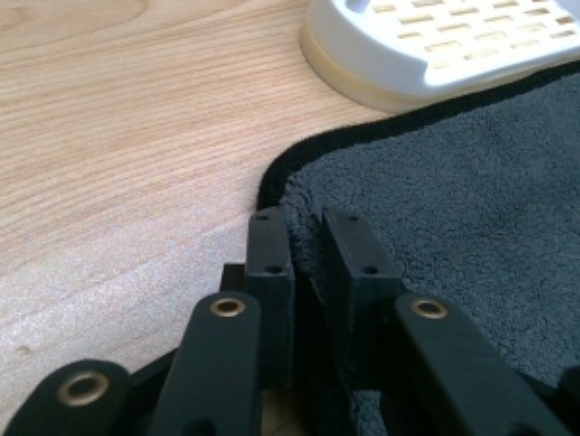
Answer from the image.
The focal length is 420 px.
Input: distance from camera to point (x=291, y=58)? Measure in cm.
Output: 16.4 cm
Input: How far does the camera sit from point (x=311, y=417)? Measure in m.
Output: 0.082 m
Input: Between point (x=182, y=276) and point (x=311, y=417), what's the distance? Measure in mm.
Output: 46 mm
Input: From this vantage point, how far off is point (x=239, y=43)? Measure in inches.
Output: 6.3 in
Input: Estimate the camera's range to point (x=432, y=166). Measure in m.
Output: 0.138 m
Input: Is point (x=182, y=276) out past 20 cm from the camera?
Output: no
